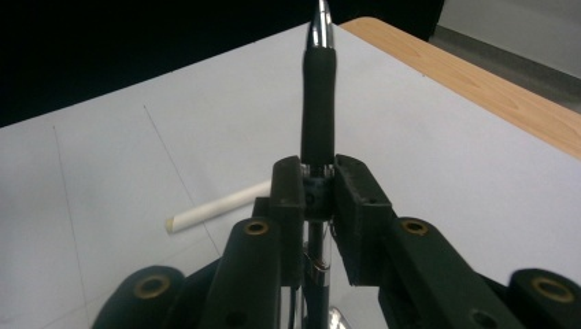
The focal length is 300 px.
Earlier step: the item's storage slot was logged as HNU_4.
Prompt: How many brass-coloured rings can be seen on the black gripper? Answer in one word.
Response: Four

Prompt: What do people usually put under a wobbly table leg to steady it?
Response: A folded piece of paper or card

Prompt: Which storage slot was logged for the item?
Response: Slot HNU_4

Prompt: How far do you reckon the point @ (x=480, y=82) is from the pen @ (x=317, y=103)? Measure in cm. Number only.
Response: 37.3

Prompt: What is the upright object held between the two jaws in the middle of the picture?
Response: It is a pen with a black grip and a silver tip.

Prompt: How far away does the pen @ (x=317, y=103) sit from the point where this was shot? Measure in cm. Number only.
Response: 9.4

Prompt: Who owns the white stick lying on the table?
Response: I can't tell from the photo who owns it.

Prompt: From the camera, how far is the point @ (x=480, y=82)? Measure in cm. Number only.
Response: 37.3

